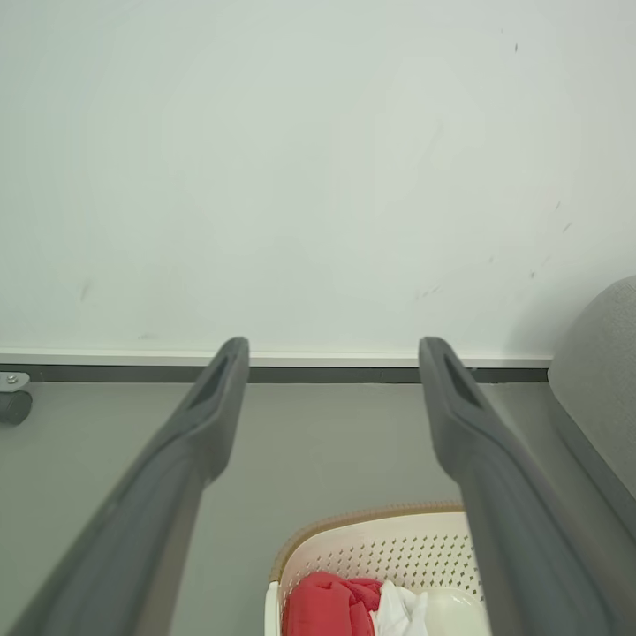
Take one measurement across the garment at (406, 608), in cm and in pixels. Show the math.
True span ≈ 5.3 cm
Edges: (379, 608), (426, 608)
Apparent span = 426 - 379 = 47 px
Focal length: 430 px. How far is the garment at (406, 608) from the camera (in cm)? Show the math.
Depth = focal length · true span / apparent span = 430 · 5.3 / 47 = 48.5 cm
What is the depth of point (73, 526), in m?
0.557
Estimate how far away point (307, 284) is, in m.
0.728
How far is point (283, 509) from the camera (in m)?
0.620
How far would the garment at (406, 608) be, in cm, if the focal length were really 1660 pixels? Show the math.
Depth = focal length · true span / apparent span = 1660 · 5.3 / 47 = 187.2 cm
